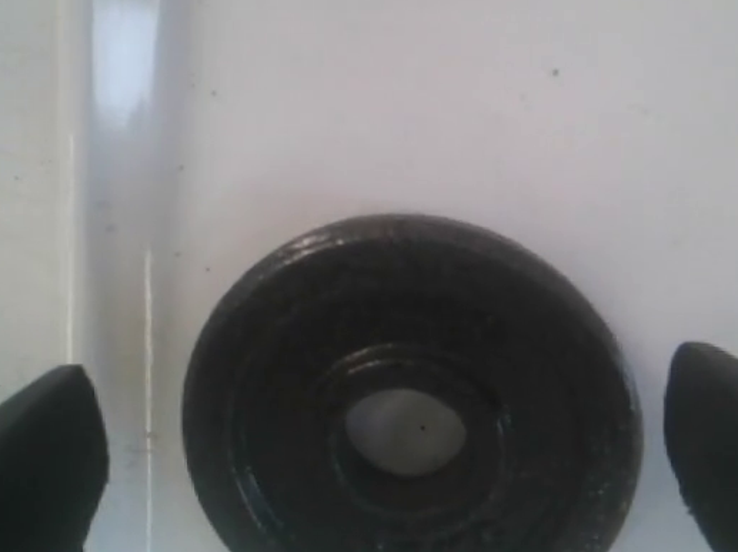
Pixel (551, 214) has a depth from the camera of 13.0 cm.
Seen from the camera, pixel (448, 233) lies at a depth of 12.2 cm.
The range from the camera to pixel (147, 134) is 13.5 cm.
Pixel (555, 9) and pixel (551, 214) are 3.6 cm apart.
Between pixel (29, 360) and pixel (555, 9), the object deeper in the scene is pixel (29, 360).
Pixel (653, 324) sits 13.2 cm from the camera.
